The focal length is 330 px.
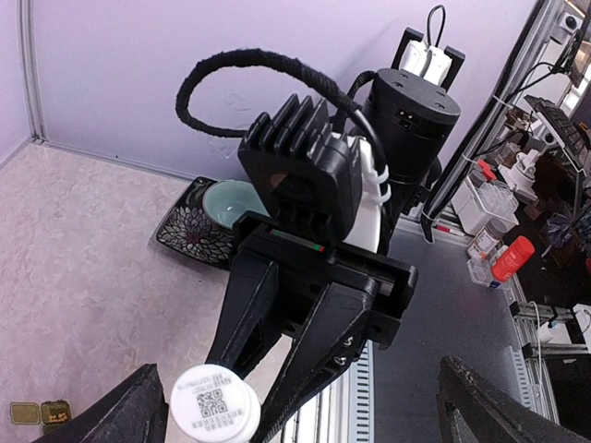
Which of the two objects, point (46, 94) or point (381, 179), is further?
point (46, 94)

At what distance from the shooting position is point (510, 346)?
553 mm

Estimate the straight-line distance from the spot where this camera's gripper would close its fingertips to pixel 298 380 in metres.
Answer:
0.028

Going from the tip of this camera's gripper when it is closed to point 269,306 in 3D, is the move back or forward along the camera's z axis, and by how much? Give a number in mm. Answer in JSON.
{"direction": "forward", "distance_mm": 62}

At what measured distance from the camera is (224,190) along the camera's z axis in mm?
566

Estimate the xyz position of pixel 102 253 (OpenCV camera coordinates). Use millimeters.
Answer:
(-324, 52, 477)

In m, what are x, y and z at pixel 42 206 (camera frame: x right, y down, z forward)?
(-0.489, -0.030, 0.498)

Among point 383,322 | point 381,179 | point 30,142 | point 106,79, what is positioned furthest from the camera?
point 30,142

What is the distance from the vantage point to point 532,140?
23.49 inches

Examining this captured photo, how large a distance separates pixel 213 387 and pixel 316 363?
0.156ft

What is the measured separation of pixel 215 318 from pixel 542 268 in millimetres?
2850

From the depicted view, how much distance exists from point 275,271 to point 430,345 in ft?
1.584

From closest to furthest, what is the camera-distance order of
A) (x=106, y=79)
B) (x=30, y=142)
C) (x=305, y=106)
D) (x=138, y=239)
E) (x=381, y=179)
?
(x=305, y=106)
(x=381, y=179)
(x=138, y=239)
(x=106, y=79)
(x=30, y=142)

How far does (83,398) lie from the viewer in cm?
31.6

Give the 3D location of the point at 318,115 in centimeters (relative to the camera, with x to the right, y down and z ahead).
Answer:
(0.6, -3.1, 9.2)

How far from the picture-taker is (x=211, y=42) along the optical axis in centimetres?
52.8

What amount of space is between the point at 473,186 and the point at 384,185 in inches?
30.60

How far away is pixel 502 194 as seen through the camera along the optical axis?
0.723 meters

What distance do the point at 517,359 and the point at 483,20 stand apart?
665 millimetres

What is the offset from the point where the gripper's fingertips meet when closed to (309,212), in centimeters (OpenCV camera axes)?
(0.3, -5.4, 2.1)

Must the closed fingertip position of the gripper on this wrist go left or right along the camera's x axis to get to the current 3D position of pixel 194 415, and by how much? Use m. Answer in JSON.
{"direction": "left", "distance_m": 0.032}

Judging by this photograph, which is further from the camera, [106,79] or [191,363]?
[106,79]

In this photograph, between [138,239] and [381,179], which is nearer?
[381,179]

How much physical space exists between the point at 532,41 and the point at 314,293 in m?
0.622

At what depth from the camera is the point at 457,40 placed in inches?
18.63

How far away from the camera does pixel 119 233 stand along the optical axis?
51.6 cm

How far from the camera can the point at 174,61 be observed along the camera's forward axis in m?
0.556
